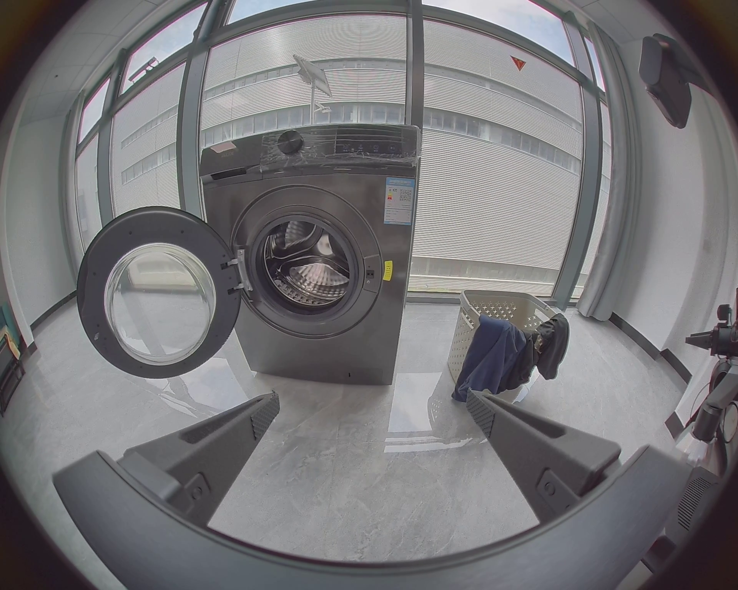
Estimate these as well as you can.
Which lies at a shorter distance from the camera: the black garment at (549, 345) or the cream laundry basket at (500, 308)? The closer one is the black garment.
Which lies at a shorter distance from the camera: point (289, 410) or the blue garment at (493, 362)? The closer one is the blue garment at (493, 362).
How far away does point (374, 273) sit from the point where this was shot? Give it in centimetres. The camera is 52.7 cm from point (374, 273).
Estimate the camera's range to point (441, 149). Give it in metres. Roughly 0.997 m.
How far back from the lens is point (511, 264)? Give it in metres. Somewhere near 1.320 m.
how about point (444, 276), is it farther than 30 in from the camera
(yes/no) Yes
